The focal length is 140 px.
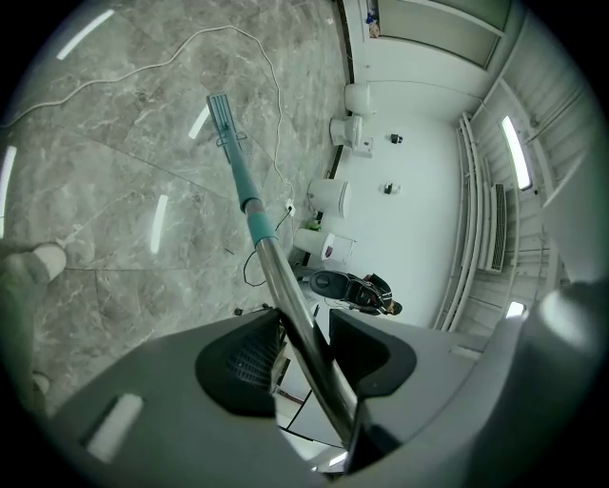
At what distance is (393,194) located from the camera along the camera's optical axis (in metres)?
2.168

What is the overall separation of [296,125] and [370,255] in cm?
207.5

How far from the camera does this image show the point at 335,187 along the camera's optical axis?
1618 millimetres

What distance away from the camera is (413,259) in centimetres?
200.4

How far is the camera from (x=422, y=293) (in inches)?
75.01

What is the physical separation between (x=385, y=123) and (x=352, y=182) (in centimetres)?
166.9

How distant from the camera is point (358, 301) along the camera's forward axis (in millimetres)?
1527

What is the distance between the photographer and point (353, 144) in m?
1.918

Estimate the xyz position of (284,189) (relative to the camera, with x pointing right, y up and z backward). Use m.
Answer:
(-0.164, 0.487, -1.253)

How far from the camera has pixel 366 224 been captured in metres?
2.281

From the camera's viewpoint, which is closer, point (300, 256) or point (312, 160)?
point (312, 160)

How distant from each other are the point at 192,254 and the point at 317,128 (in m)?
1.781

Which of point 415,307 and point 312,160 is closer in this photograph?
point 312,160

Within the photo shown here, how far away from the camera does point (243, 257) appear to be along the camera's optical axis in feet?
3.280

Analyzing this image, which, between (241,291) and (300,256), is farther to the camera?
(300,256)

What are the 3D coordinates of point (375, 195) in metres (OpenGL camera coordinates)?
(1.252, 0.811, -2.267)

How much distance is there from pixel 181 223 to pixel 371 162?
2915mm
